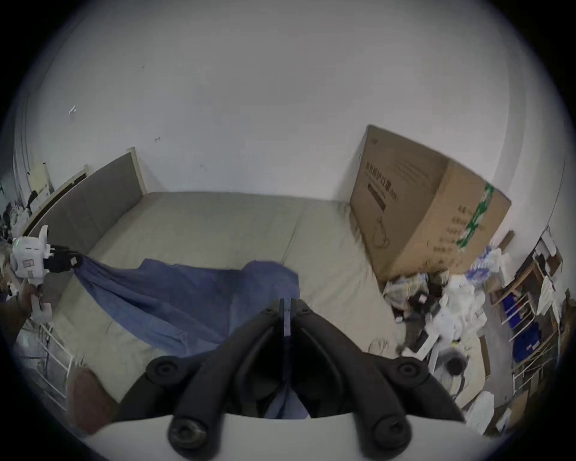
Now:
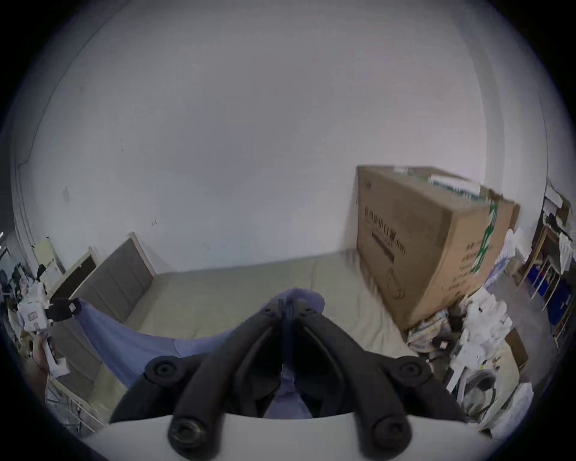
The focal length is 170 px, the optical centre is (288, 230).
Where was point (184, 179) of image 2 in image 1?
[199, 98]
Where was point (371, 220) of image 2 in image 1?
[370, 173]
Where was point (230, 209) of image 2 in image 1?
[236, 133]
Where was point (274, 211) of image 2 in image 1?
[278, 143]
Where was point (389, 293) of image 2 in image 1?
[372, 244]
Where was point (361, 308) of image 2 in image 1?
[342, 251]
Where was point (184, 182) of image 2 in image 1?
[198, 101]
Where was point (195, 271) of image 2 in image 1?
[186, 193]
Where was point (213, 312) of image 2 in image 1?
[195, 227]
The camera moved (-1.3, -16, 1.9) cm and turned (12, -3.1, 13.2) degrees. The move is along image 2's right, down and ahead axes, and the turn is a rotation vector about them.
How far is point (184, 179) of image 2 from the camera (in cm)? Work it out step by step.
In image 1: (199, 98)
Lens distortion: too large to triangulate
Depth by eye ≈ 78.9 cm
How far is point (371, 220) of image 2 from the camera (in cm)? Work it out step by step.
In image 1: (370, 173)
Lens distortion: too large to triangulate
Depth by eye ≈ 75.5 cm
